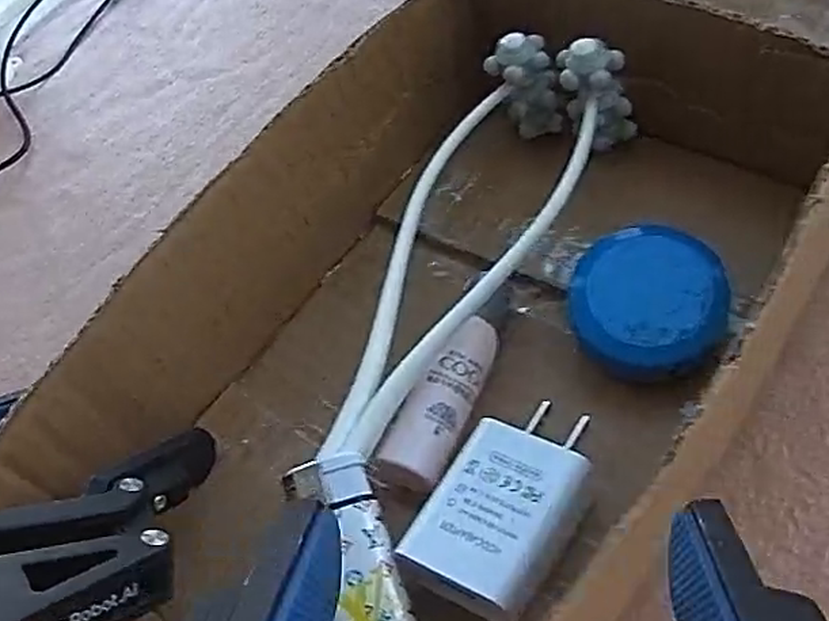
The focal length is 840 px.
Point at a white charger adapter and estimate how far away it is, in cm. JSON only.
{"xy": [498, 515], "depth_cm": 20.8}
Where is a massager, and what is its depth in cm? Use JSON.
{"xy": [593, 68], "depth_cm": 27.1}
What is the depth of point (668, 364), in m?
0.234
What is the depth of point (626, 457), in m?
0.237
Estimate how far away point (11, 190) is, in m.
0.403
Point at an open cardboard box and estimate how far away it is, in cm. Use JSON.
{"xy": [702, 98], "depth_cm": 28.2}
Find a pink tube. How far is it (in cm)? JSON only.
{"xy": [452, 391], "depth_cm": 24.5}
